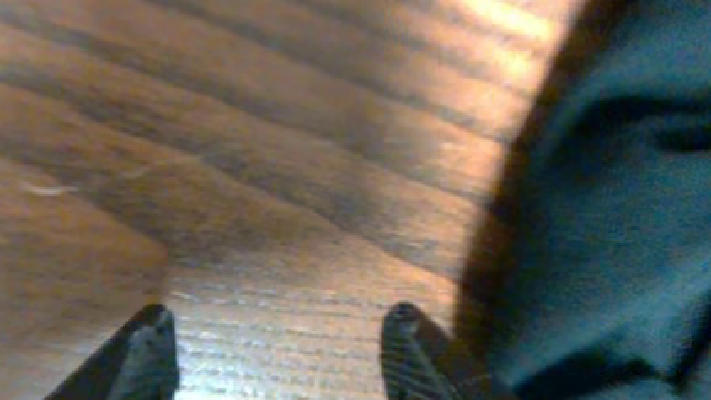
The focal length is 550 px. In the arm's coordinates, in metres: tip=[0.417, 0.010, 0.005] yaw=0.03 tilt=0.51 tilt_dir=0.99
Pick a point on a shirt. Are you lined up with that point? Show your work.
Shirt: at (689, 172)
Going straight down, the gripper lands at: (249, 301)
Offset right in the picture: about 0.086 m
Offset up in the picture: about 0.026 m
Picture right, in the arm's axes = (cos(yaw), sin(yaw)) = (cos(0.03), sin(0.03)) = (1.000, 0.030)
Picture up, in the arm's axes = (-sin(yaw), cos(yaw)) = (-0.030, 1.000)
Move = offset right * picture right + offset up * picture up = 0.086 * (1.000, 0.030) + 0.026 * (-0.030, 1.000) = (0.085, 0.029) m
Target = tip + move = (0.417, 0.010) + (0.085, 0.029) = (0.502, 0.039) m
Length of the move = sqrt(0.085^2 + 0.029^2) = 0.090 m
Lined up (within 0.02 m)? 0.090 >= 0.02, so no
